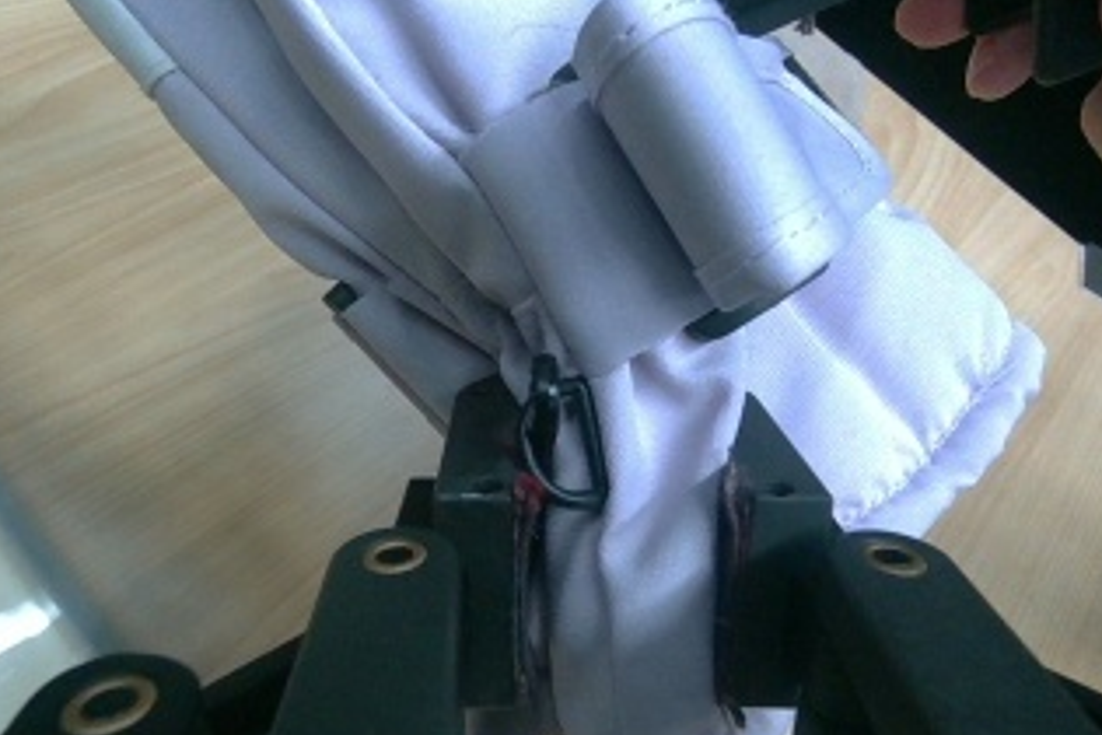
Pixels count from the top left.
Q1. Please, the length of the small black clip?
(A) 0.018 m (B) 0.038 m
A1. A

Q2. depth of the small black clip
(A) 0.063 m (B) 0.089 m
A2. B

